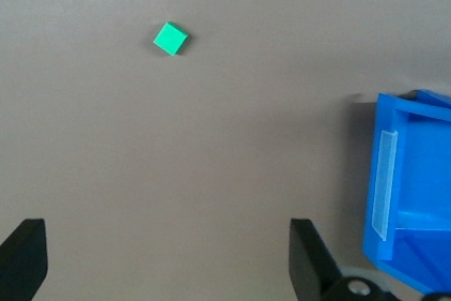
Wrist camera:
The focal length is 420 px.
Are you pointing at the green cube at 171,38 closely enough that the miss is under 44 mm? nope
How far does the hand need to go straight ahead to be even with the green cube at 171,38? The gripper's remaining advance to be level with the green cube at 171,38 is 413 mm.
